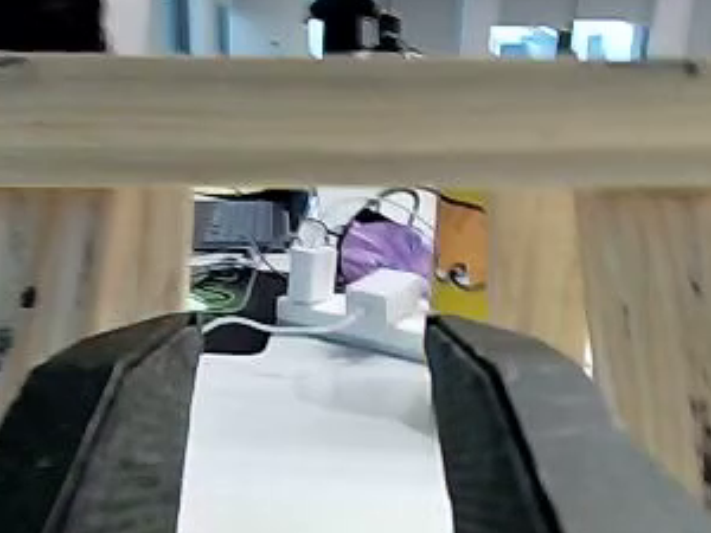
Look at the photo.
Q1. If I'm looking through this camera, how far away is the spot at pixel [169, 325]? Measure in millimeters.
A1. 93 millimeters from the camera.

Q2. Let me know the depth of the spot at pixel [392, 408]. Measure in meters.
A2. 0.52 meters.

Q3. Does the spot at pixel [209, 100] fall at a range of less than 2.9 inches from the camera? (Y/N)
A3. N

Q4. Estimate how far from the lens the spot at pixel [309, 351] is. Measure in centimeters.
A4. That's 62 centimeters.

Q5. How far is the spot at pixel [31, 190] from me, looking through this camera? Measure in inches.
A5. 6 inches or so.

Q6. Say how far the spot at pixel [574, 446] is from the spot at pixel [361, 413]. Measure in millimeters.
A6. Approximately 453 millimeters.

